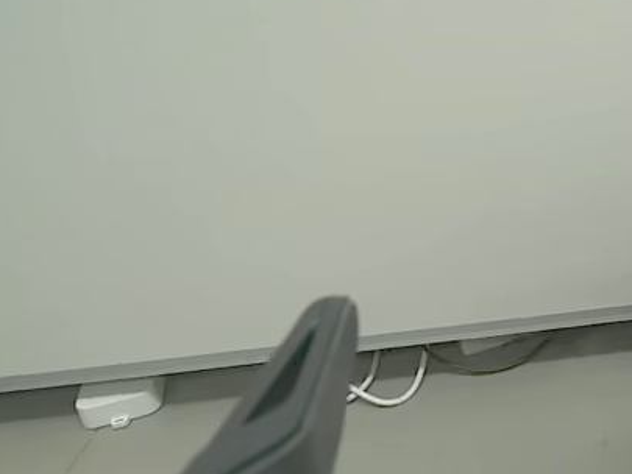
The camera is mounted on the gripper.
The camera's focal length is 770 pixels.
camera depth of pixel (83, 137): 824 millimetres
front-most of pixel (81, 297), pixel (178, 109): pixel (178, 109)
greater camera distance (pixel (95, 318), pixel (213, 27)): pixel (95, 318)
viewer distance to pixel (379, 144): 763 millimetres
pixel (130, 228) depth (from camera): 864 millimetres
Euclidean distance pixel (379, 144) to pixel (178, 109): 193 millimetres
